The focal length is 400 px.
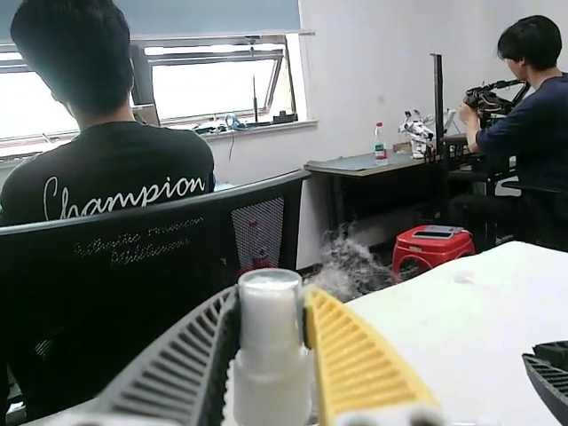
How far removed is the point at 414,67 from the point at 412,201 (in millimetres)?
865

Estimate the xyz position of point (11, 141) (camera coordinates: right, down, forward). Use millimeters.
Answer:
(-1326, -351, 1950)

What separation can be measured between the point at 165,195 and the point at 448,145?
5.506 ft

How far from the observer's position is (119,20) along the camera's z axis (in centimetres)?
74.2

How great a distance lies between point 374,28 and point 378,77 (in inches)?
11.31

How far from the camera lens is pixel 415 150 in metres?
2.224

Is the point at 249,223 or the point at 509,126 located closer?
the point at 249,223

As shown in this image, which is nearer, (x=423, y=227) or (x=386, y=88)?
(x=423, y=227)

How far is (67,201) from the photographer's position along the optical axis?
70.4cm

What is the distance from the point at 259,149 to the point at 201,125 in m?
0.359

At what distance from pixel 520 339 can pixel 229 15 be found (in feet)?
6.971

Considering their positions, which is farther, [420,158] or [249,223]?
[420,158]

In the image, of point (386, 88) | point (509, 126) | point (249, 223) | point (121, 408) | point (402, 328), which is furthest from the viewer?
point (386, 88)

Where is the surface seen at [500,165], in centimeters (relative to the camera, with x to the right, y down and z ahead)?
(96.9, -21.7, 180.9)

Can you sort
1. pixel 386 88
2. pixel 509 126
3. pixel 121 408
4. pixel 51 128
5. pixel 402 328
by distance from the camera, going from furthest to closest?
pixel 386 88, pixel 51 128, pixel 509 126, pixel 402 328, pixel 121 408

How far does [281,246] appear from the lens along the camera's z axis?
72.5cm

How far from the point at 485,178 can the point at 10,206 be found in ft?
5.866

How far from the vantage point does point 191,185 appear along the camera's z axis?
81.4 centimetres

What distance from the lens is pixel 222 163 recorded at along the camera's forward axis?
2286 mm

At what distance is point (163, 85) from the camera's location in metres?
2.186

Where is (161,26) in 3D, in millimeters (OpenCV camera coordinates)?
(-613, -935, 2006)

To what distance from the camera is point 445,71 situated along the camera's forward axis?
2676 mm

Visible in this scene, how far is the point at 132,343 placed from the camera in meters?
0.644
